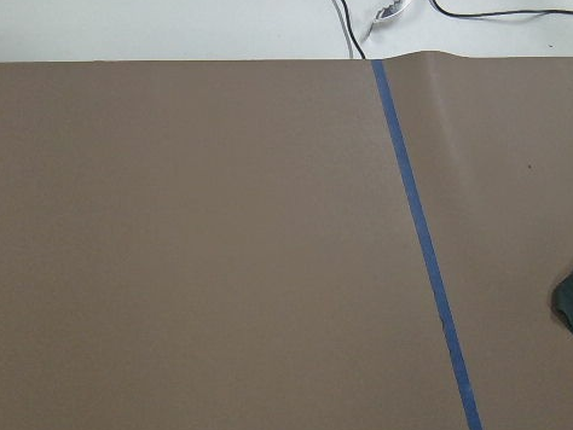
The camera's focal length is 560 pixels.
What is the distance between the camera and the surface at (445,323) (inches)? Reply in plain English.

16.3 in.

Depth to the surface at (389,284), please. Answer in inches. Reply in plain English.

I'd say 16.4 in.

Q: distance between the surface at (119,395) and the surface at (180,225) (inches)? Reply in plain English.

Around 4.6 in, point to point.

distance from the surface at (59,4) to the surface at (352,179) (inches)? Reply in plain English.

Just about 13.7 in.

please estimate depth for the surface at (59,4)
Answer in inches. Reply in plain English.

Roughly 22.1 in from the viewpoint.

